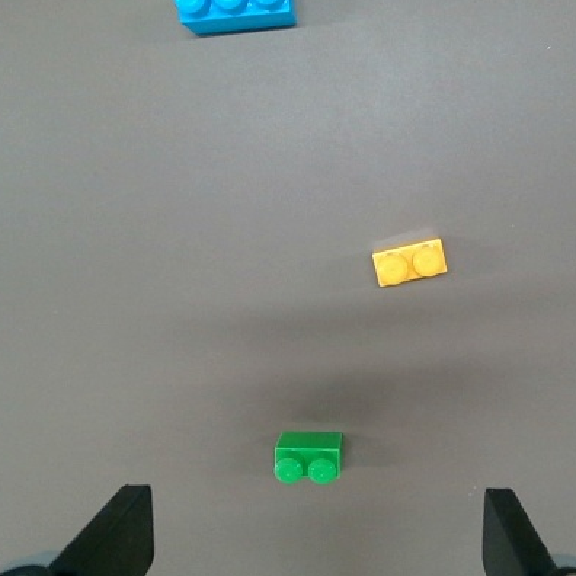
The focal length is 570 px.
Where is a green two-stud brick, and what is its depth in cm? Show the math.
Pixel: (312, 456)
Opposite edges: (275, 458), (341, 458)
Size in pixels = 341 - 275 = 66 px
Physical size ≈ 6.2 cm
Distance from the camera = focal length · physical size / size in pixels = 570 · 6.2 / 66 = 53.5 cm
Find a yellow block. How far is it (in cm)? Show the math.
Pixel: (421, 259)
Opposite edges: (375, 270), (444, 255)
Size in pixels = √((444 - 375)² + (270 - 255)²) = 71 px
Physical size ≈ 6.2 cm
Distance from the camera = focal length · physical size / size in pixels = 570 · 6.2 / 71 = 49.8 cm
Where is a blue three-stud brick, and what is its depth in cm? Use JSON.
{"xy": [224, 5], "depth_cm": 45.6}
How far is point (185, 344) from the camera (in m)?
0.557
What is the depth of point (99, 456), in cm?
58.2
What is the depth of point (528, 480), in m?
0.576
